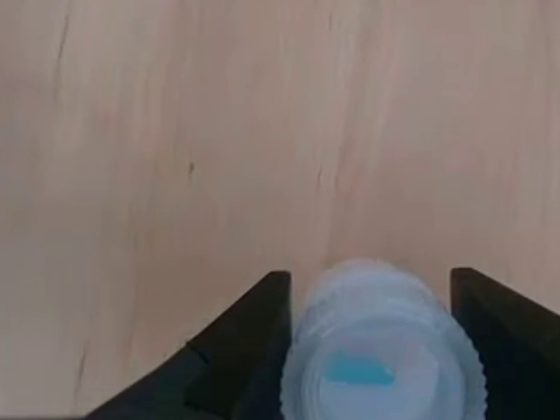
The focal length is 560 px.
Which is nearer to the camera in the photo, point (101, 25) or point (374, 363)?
point (374, 363)

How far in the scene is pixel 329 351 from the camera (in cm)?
8.2

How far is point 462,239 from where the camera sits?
0.143m

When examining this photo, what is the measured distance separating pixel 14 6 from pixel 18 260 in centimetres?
6.5

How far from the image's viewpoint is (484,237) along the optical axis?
0.143 meters

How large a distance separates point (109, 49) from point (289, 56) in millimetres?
46

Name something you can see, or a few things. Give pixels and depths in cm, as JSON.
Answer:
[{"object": "small whitish bottle", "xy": [377, 381], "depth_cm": 8.3}]

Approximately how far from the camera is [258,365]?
7.1cm

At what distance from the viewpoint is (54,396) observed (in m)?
0.146

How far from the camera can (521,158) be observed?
0.466 feet

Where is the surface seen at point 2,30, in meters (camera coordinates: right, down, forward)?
(-0.070, -0.046, 0.145)

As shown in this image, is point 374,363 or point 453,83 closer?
point 374,363

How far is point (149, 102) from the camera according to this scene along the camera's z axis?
145mm

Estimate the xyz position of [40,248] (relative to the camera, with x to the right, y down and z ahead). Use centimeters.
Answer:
(-6.0, 1.0, 14.6)

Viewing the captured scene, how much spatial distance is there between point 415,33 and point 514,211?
0.054 meters

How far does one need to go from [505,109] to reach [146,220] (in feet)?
0.322

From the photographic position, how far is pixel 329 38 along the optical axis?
143 millimetres
